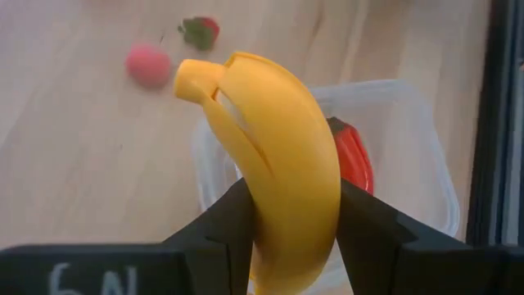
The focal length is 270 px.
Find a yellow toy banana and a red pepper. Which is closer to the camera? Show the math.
Yellow toy banana: pixel (268, 124), depth ≈ 7.2 cm
Red pepper: pixel (354, 160), depth ≈ 20.5 cm
Comparison: 7.2 < 20.5
Answer: yellow toy banana
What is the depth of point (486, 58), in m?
0.292
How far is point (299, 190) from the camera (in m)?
0.076
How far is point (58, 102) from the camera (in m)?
0.190
